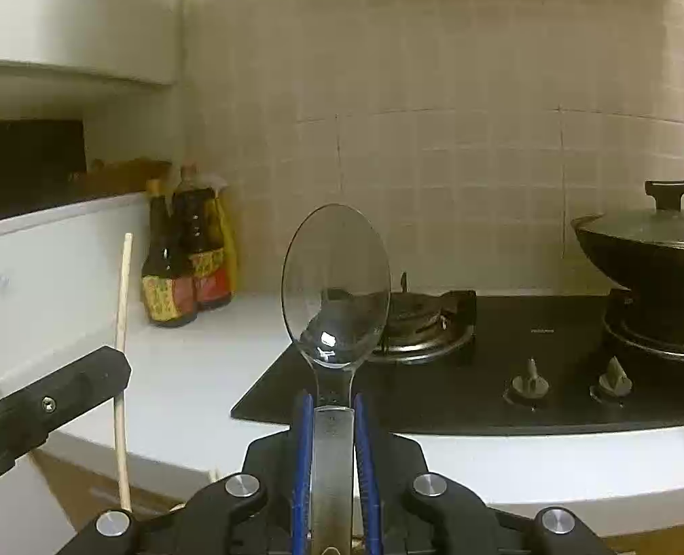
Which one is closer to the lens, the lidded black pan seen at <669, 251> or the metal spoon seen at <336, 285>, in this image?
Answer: The metal spoon.
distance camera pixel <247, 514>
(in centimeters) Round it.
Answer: Approximately 7 centimeters.
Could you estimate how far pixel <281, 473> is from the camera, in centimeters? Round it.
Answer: Approximately 8 centimeters.
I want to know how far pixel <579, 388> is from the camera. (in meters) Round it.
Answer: Approximately 0.39 meters.
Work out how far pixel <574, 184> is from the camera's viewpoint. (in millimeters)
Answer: Approximately 716 millimeters.
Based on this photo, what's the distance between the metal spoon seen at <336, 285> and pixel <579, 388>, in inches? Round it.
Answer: Approximately 15 inches.
